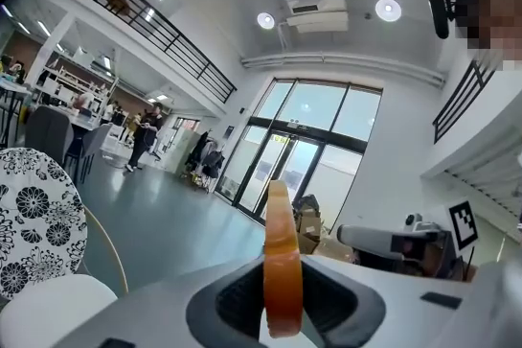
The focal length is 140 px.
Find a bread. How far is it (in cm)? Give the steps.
Pixel: (282, 264)
Endpoints: (264, 258), (300, 258)
Size in the image = 300 - 264 = 36 px
Actual size: about 2.3 cm
Depth = focal length * actual size / size in the image = 140 * 2.3 / 36 = 8.9 cm
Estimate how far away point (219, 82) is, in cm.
389.2
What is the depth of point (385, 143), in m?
2.44
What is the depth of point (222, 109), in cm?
422.6
